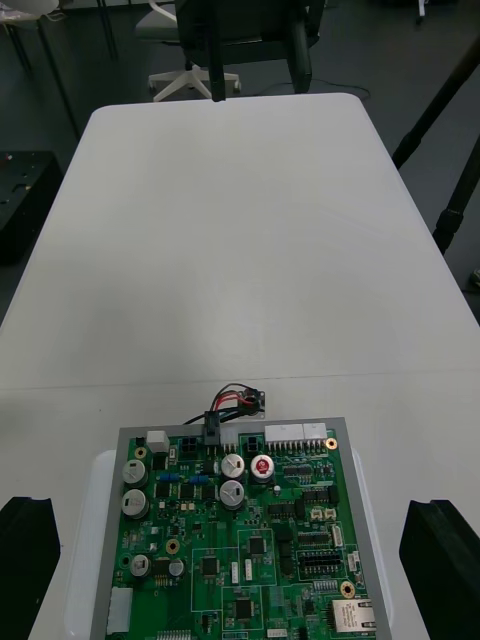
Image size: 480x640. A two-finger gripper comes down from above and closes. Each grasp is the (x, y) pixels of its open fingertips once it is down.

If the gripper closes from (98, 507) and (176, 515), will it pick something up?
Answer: Yes

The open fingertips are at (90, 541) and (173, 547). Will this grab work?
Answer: No

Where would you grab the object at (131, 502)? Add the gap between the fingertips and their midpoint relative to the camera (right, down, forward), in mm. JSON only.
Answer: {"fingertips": [[99, 503], [178, 508]], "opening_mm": 62, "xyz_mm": [-73, 140, 296]}

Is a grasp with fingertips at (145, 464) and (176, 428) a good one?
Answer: Yes

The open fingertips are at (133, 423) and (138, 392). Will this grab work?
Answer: No

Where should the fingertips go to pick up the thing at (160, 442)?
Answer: [[157, 464], [162, 425]]

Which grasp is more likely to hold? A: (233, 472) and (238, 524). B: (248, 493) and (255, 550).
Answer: A

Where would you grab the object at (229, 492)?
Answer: [[229, 472], [235, 525]]

